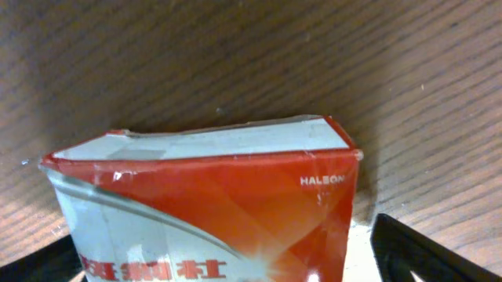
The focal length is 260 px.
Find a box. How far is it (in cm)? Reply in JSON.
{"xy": [215, 204], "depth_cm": 5.5}
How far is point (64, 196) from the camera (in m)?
0.056
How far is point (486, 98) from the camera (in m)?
0.081
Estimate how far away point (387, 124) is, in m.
0.083
